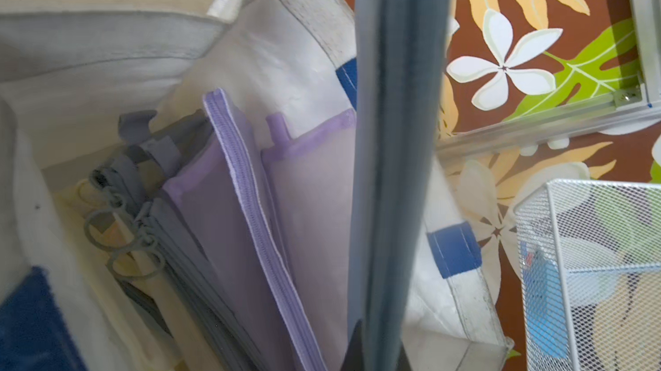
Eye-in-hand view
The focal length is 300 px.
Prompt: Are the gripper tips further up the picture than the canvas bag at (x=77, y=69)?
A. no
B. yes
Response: A

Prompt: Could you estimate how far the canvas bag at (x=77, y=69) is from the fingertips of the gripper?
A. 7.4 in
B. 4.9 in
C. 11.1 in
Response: B

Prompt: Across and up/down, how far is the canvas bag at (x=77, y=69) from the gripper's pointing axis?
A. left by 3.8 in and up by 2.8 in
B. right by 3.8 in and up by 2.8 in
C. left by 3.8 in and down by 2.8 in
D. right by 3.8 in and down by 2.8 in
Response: A

